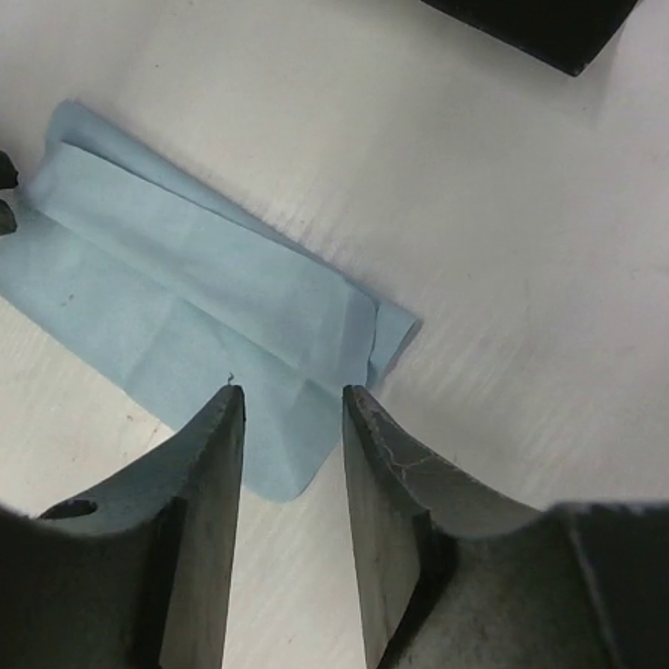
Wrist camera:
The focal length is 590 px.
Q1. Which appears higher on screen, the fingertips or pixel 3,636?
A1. the fingertips

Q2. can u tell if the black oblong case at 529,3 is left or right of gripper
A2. right

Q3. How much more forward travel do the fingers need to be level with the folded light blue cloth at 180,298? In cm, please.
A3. 4.4

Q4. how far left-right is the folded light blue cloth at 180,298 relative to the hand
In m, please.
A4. 0.036 left

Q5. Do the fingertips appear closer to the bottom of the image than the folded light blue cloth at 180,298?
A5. yes

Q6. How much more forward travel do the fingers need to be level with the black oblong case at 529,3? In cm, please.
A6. 8.0

